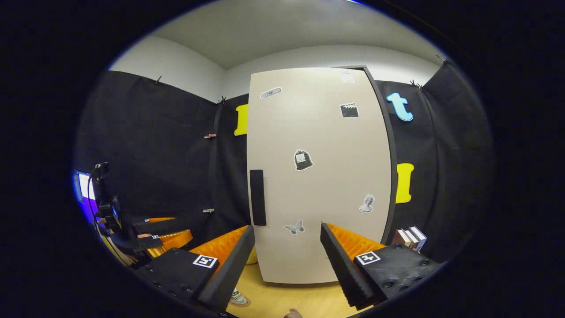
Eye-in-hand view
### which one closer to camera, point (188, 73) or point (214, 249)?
Point (214, 249)

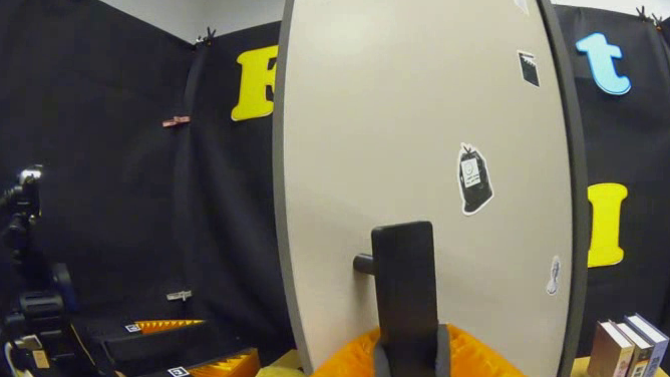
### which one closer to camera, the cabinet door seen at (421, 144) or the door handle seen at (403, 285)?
The door handle

